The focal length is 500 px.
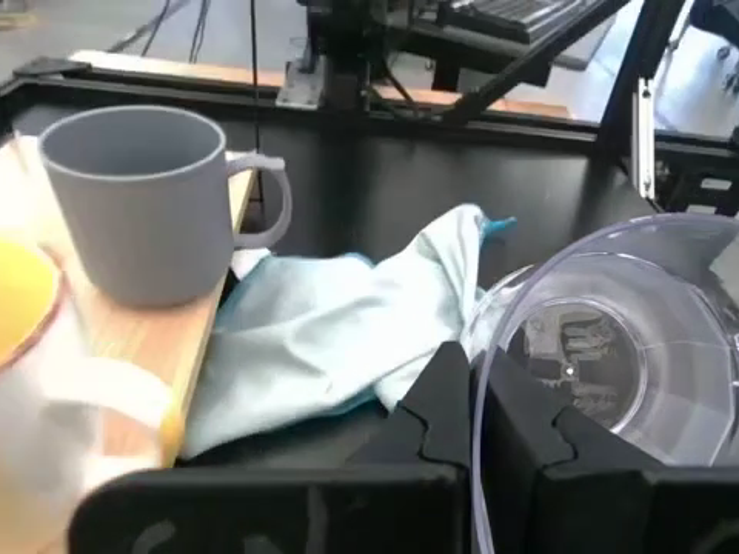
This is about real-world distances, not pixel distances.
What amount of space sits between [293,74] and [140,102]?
7.62 inches

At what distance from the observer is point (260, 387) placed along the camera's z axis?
29.8cm

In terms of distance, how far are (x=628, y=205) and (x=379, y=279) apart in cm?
35.4

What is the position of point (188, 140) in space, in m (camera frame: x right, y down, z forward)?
(-0.103, -0.078, 0.300)

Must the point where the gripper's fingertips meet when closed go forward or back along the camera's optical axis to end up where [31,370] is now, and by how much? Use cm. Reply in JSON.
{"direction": "forward", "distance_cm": 4.1}

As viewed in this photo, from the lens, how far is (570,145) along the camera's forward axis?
65.7cm

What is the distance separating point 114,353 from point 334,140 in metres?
0.398

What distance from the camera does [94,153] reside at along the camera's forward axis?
0.959 ft

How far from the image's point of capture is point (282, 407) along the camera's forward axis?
0.290 m

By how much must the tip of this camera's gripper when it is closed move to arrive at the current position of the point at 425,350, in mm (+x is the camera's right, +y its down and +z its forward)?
(16, 28, 222)

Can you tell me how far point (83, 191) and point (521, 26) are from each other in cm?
79.3

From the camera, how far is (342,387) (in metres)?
0.304

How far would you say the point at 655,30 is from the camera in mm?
566

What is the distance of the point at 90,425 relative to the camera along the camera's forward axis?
0.186 metres

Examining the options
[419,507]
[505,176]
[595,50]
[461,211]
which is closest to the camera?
[419,507]

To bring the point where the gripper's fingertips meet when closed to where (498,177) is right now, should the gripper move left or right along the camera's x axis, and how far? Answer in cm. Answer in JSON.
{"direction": "right", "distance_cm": 12.9}

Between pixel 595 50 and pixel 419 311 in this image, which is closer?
pixel 419 311

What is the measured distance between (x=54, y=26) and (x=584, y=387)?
13.638 feet

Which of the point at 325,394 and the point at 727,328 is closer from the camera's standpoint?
the point at 727,328

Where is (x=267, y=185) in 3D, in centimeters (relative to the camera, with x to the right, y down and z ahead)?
(-10.1, -9.2, 51.8)

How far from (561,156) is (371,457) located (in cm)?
65.7

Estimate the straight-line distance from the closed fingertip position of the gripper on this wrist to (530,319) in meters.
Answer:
0.035

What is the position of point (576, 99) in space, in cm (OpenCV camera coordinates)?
(32.8, -28.2, 75.9)

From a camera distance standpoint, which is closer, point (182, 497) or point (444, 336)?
point (182, 497)

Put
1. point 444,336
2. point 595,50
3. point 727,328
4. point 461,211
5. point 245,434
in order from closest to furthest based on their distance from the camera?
point 727,328
point 245,434
point 444,336
point 461,211
point 595,50

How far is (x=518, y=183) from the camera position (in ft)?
1.857

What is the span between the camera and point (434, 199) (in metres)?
0.522
